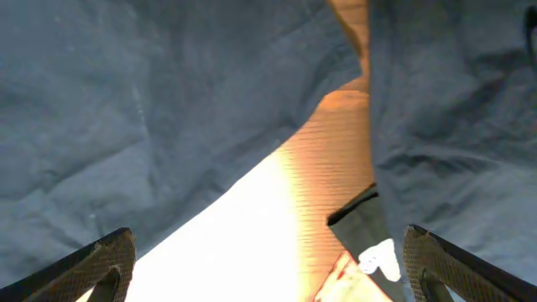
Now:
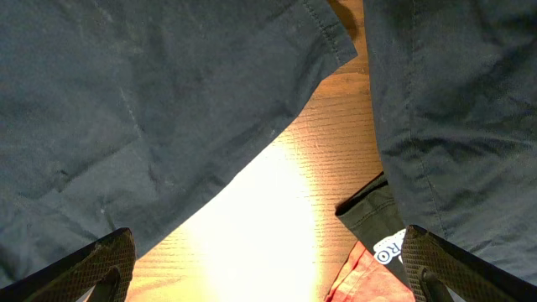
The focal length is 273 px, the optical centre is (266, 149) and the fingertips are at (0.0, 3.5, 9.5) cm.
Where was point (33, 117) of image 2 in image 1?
[25, 111]
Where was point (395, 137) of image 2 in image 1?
[388, 153]
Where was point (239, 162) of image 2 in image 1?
[241, 169]
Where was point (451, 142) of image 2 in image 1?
[436, 159]
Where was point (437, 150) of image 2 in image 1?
[423, 166]
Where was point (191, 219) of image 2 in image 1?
[184, 226]
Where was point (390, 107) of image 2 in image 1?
[387, 125]
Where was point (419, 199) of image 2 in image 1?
[405, 210]
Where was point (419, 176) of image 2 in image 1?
[406, 189]
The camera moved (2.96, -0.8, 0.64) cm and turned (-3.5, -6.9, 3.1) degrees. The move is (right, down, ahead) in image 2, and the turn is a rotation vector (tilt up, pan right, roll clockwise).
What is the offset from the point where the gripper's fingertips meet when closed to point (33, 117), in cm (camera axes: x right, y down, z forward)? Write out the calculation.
Match in image 1: (25, 111)
Lens distortion: small
Corrected for the turn = (25, 111) rotated by (3.5, 6.9, -3.1) degrees = (75, 109)
Disparity in x = 75 - 33 = 42 px
Pixels from centre = 75 - 266 = -191 px
Depth = (focal length * move right - pixels from centre * move ahead) / disparity = (273 * 2.96 - (-191) * 0.64) / 42 = (808.08 - (-122.24)) / 42 = 930.32 / 42 = 22.2 cm
Right of the camera = (x - centre x) * depth / focal length = (33 - 266) * 22.2 / 273 = -18.9 cm
Down from the camera = (y - centre y) * depth / focal length = (117 - 149) * 22.2 / 273 = -2.6 cm
Offset = (right, down, depth) - fingertips = (-18.9, -2.6, 22.2) - (0.0, 3.5, 9.5) = (-18.9, -6.1, 12.7) cm
Between the fingers? no
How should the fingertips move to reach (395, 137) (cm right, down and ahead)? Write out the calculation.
Match in image 1: (388, 153)
Lens distortion: small
Corrected for the turn = (388, 153) rotated by (3.5, 6.9, -3.1) degrees = (430, 128)
Disparity in x = 430 - 395 = 35 px
Pixels from centre = 430 - 266 = 164 px
Depth = (focal length * move right - pixels from centre * move ahead) / disparity = (273 * 2.96 - 164 * 0.64) / 35 = (808.08 - 104.96) / 35 = 703.12 / 35 = 20.1 cm
Right of the camera = (x - centre x) * depth / focal length = (395 - 266) * 20.1 / 273 = 9.5 cm
Down from the camera = (y - centre y) * depth / focal length = (137 - 149) * 20.1 / 273 = -0.9 cm
Offset = (right, down, depth) - fingertips = (9.5, -0.9, 20.1) - (0.0, 3.5, 9.5) = (9.5, -4.4, 10.6) cm
Between the fingers? no
